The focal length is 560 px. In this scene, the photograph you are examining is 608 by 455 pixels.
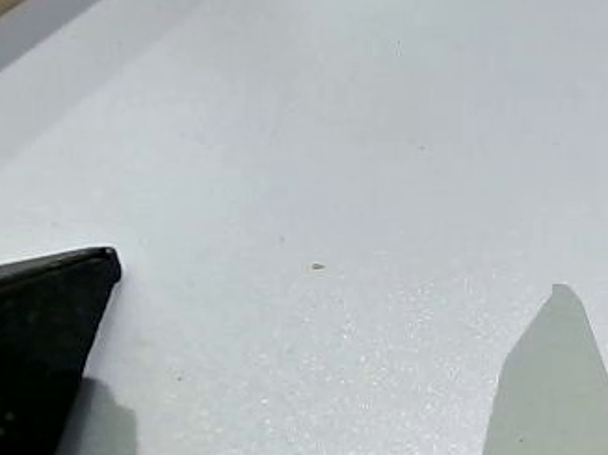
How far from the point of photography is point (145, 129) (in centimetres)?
12.8

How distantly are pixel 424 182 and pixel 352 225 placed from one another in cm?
2.1

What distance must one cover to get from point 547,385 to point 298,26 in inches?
4.08

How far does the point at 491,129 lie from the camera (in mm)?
134

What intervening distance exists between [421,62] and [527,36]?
0.112 ft

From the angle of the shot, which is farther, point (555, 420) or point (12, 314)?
point (555, 420)

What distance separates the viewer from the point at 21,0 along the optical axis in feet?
0.480

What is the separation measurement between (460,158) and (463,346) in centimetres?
4.5

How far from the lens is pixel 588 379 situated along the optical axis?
105 millimetres

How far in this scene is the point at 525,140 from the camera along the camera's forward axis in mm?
133

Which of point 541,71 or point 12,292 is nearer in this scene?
point 12,292

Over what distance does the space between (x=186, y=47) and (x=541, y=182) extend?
0.090 meters

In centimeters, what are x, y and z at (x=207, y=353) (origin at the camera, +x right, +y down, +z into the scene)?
(-1.7, 2.3, 10.5)

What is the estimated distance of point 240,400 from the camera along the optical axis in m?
0.101

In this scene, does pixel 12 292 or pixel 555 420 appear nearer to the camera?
pixel 12 292

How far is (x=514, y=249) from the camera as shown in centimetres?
11.8

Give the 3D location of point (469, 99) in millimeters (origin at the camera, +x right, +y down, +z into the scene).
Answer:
(42, -32, 138)

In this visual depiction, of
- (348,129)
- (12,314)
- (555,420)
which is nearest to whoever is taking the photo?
(12,314)

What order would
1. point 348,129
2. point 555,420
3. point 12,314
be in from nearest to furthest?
1. point 12,314
2. point 555,420
3. point 348,129

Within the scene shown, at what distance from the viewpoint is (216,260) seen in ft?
0.373

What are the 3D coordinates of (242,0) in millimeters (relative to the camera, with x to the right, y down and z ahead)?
(-15, -58, 148)

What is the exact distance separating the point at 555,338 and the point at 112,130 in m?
0.103

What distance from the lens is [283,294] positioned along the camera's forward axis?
111 millimetres
